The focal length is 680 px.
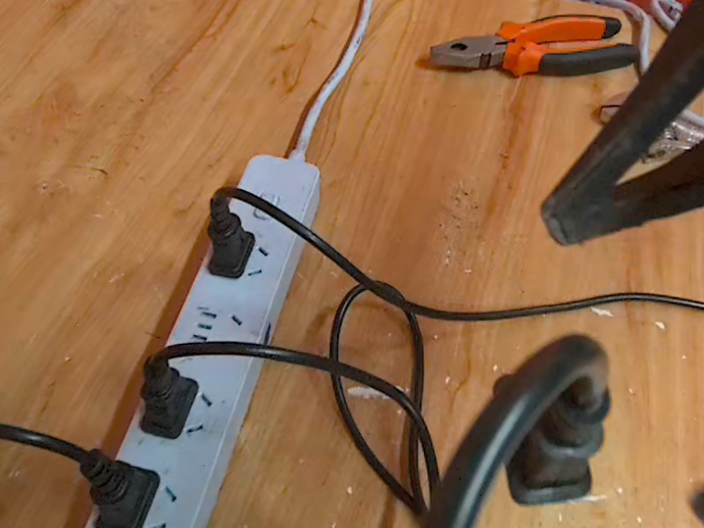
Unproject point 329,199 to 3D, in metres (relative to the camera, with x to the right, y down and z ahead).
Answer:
(-0.012, -0.040, 0.438)

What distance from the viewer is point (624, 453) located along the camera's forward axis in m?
0.340

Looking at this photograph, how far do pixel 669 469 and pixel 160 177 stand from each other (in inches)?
13.36

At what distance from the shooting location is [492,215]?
426 millimetres

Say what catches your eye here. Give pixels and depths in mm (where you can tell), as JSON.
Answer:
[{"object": "white power strip", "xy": [207, 383], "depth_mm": 336}, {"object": "thin black cord", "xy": [478, 426]}]

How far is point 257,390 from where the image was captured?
365mm

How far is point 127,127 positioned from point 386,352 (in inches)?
9.36

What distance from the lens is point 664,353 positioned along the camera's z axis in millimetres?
370

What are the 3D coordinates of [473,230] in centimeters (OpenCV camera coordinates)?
(7.9, -2.1, 42.1)

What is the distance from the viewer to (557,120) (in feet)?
1.555

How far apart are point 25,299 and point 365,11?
316 millimetres

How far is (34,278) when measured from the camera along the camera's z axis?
16.00 inches

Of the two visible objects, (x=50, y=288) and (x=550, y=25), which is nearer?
(x=50, y=288)

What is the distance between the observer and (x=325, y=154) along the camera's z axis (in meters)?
0.459

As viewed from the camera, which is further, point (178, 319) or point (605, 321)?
point (605, 321)

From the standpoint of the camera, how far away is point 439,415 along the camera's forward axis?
0.354 meters

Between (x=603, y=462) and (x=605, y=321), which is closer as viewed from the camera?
(x=603, y=462)

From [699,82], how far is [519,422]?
106 millimetres
